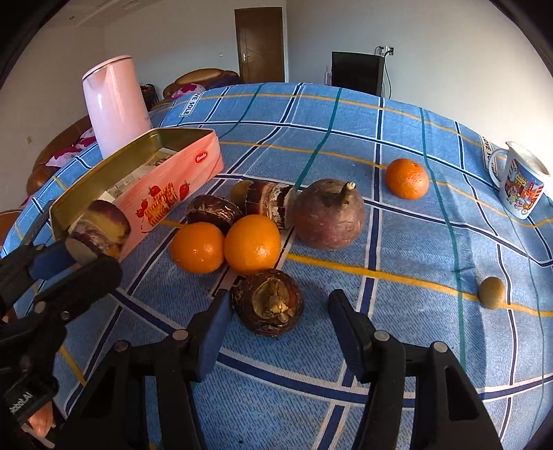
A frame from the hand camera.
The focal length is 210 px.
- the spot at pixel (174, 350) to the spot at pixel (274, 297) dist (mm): 54
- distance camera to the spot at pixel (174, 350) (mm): 63
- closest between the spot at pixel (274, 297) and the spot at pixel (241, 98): spot at pixel (274, 297)
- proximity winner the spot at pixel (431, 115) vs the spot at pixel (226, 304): spot at pixel (226, 304)
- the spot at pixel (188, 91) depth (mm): 2527
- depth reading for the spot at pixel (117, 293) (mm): 124
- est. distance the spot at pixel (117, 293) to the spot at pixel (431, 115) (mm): 493
